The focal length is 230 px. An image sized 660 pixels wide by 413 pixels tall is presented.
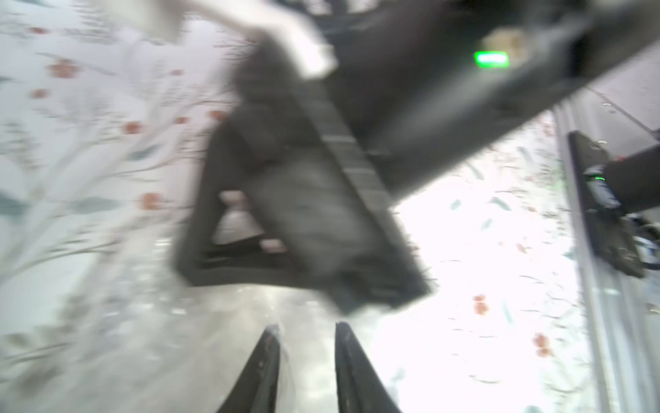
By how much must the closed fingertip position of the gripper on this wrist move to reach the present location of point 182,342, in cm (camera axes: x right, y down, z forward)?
(-6.9, 1.5, 2.1)

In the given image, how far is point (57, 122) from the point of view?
0.136 meters

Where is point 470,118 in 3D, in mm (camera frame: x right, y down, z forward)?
(37, -19, 56)

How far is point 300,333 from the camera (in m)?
0.133

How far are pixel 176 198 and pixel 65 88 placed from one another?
98mm

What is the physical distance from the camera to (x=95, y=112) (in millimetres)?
144

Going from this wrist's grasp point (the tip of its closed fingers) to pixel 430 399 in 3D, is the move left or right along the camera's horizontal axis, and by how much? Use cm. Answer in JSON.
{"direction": "right", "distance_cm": 6.9}

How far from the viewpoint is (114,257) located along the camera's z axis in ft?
0.395

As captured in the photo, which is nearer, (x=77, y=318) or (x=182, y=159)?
(x=77, y=318)

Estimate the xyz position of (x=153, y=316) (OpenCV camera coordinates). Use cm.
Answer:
(-8.4, 5.3, 11.7)

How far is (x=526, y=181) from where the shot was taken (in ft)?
0.933

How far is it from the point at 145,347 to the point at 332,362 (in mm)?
96

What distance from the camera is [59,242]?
0.382ft

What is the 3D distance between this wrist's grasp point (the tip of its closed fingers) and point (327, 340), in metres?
0.047

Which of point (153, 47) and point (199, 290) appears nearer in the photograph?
point (199, 290)

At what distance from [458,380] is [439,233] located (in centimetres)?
10.1

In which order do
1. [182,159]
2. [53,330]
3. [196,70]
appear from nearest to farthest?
[53,330], [182,159], [196,70]

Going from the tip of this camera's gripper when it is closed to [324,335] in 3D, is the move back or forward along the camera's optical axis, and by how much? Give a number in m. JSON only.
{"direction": "forward", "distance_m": 0.040}

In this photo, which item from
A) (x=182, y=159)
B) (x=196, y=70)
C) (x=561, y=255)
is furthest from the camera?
(x=561, y=255)

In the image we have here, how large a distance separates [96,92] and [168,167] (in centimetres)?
6.9

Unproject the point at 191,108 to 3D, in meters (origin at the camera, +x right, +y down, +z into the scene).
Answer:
(-0.091, -0.064, 0.164)

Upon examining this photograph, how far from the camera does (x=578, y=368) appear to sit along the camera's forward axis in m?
0.197

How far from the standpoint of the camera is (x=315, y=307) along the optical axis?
0.140 meters

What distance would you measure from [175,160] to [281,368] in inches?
5.23

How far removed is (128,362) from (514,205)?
348 millimetres

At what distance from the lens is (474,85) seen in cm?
5.4

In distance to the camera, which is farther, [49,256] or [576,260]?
[576,260]
